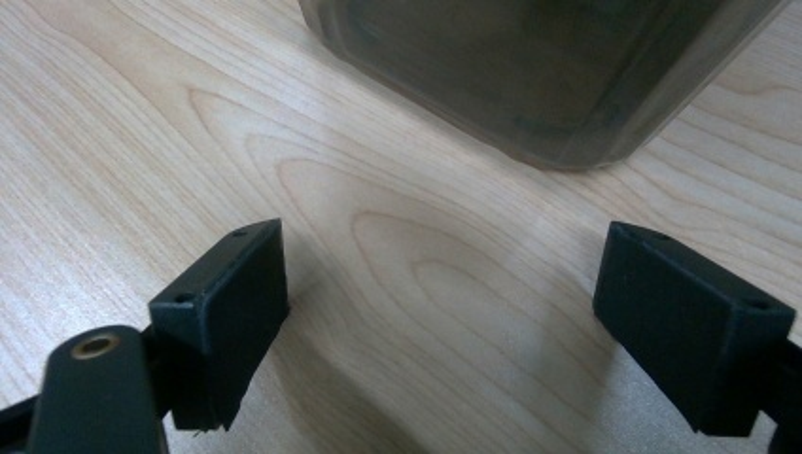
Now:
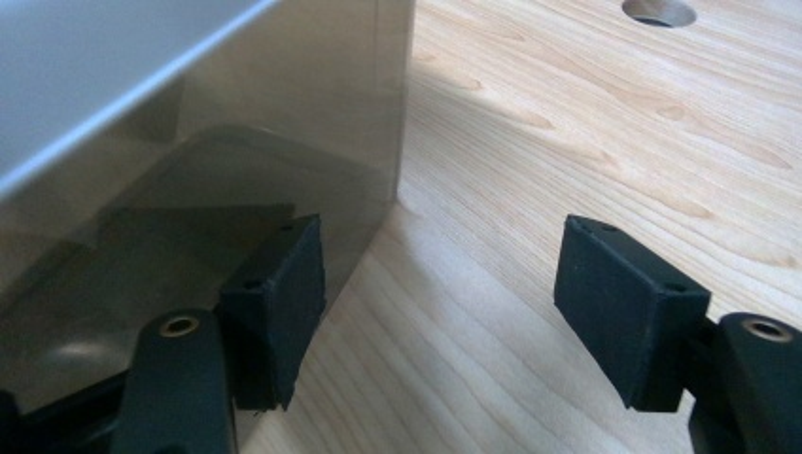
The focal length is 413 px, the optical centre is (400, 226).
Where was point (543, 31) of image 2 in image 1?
out of view
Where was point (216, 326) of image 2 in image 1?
on the gripper
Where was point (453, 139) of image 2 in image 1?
out of view
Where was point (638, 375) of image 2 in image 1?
on the gripper
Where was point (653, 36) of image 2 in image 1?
out of view
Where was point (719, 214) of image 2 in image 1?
out of view
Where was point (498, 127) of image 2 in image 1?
out of view
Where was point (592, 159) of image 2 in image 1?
out of view
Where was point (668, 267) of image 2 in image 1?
on the gripper
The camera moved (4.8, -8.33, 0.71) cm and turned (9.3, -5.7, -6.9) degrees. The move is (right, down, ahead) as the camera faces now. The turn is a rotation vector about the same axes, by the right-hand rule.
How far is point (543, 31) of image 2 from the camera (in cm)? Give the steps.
Same point in image 1: out of view, so can't triangulate
Depth by eye ≈ 28.1 cm
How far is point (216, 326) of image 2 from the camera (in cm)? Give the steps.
Same point in image 1: it moves with the camera, so can't triangulate
Depth by eye ≈ 6.6 cm
